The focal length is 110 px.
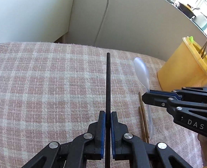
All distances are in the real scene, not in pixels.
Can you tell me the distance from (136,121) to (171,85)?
0.481ft

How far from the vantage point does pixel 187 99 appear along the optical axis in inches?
4.74

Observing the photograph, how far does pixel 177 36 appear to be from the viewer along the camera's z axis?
325 mm

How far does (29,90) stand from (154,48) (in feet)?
1.49

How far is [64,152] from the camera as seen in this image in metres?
0.07

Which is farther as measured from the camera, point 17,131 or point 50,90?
point 50,90

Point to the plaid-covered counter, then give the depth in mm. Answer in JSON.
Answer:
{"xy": [35, 90], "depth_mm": 172}

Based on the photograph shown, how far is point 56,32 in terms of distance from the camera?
0.39 metres

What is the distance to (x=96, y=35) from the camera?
468 millimetres

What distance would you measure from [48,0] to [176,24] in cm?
43.7

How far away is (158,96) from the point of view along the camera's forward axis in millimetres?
150

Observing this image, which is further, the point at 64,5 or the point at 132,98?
the point at 64,5

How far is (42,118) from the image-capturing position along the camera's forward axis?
0.15 meters

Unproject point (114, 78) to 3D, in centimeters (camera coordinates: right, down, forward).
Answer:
(2.4, -1.3, 24.2)

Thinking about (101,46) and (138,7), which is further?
(101,46)

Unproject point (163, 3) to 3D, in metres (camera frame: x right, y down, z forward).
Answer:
(0.205, -0.282, 0.262)

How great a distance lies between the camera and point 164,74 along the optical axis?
27.5 centimetres

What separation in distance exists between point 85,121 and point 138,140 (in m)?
0.12
